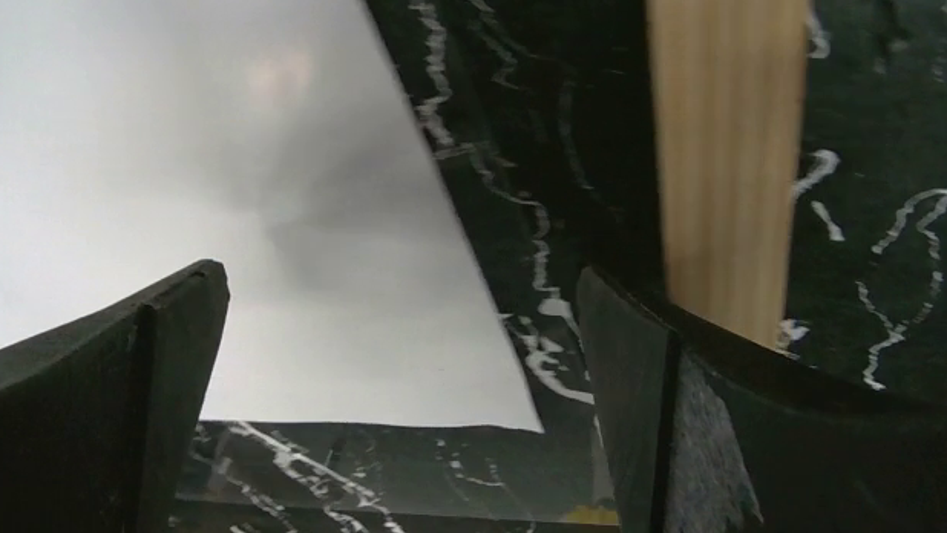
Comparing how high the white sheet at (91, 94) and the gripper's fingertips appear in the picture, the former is higher.
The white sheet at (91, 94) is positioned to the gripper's left.
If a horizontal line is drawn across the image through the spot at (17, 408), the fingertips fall above it.
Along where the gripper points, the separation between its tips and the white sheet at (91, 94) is 3.9 centimeters.
